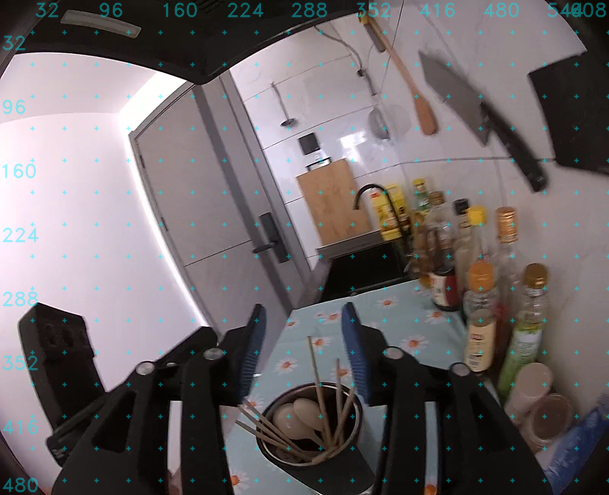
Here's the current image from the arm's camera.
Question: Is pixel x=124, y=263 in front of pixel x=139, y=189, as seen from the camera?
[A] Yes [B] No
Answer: A

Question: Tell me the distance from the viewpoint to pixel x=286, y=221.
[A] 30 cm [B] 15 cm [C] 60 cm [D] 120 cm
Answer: D

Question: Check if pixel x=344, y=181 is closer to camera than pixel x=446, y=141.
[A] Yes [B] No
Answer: B

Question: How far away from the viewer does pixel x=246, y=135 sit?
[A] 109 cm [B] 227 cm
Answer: A

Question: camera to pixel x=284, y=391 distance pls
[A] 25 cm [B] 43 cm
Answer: B

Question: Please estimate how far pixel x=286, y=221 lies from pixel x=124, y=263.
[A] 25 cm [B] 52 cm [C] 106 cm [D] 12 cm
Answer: C

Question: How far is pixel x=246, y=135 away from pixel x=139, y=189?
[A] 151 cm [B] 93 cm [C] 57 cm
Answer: B

